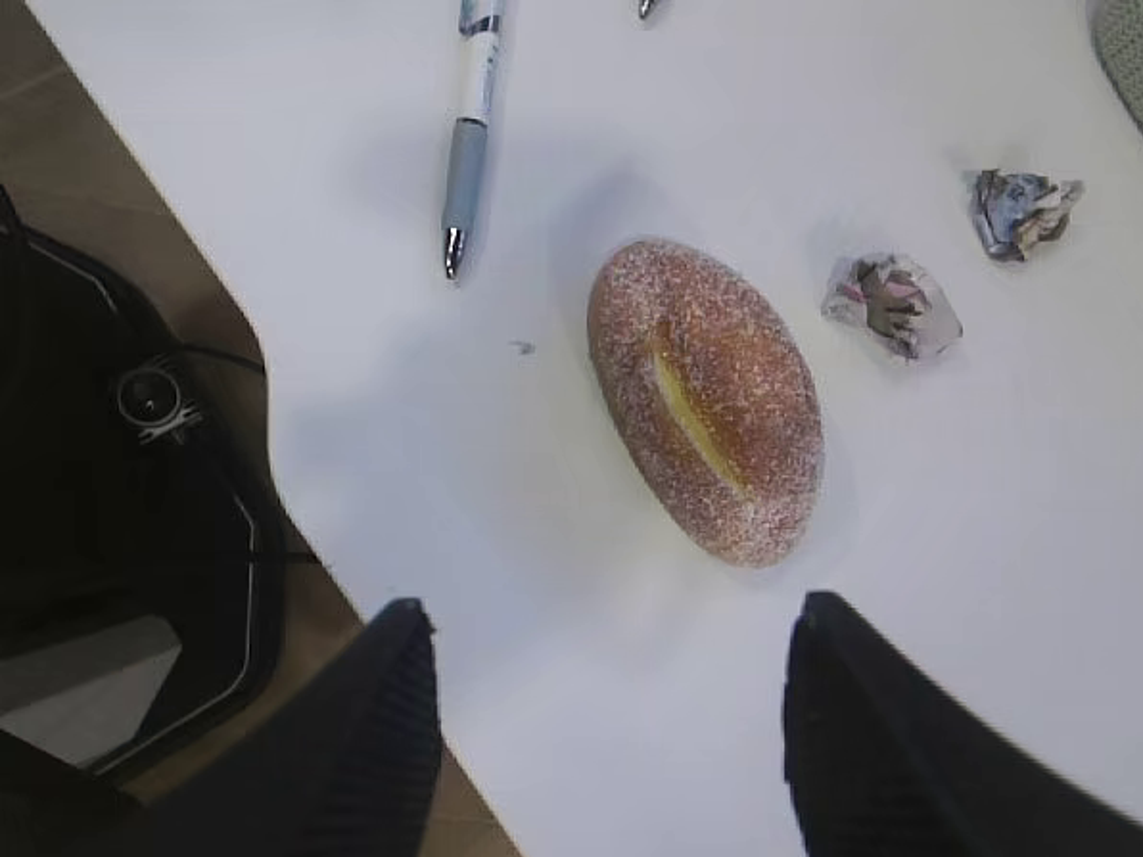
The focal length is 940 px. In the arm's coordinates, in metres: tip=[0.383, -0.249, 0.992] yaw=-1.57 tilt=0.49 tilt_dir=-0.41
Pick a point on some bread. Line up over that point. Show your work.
Bread: at (704, 378)
Where the gripper would land: (466, 512)
Offset right in the image ≈ 0.066 m
Offset up in the image ≈ 0.043 m
Image right, in the arm's axes = (cos(yaw), sin(yaw)) = (cos(-1.57), sin(-1.57)) = (0.001, -1.000)
Image up, in the arm's axes = (-sin(yaw), cos(yaw)) = (1.000, 0.001)
Move = offset right × image right + offset up × image up = 0.066 × (0.001, -1.000) + 0.043 × (1.000, 0.001) = (0.043, -0.066) m
New position = tip + move = (0.383, -0.249) + (0.043, -0.066) = (0.426, -0.315) m
Distance to move = √(0.043² + (-0.066)²) = 0.079 m
Lined up to begin with (within 0.02 m)? 0.079 ≥ 0.02, so no
